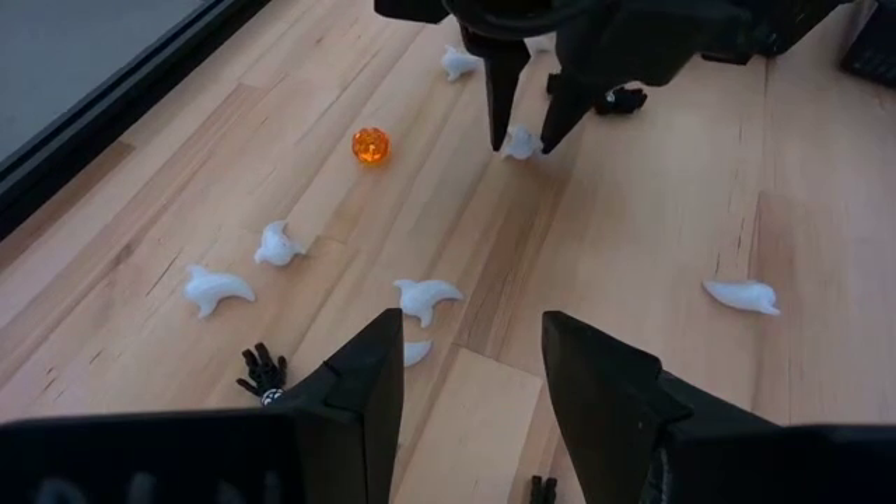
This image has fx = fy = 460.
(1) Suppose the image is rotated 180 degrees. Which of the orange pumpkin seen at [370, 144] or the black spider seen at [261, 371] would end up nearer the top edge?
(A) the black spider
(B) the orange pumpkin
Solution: A
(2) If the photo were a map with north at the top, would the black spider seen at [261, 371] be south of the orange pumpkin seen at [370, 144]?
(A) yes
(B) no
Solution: A
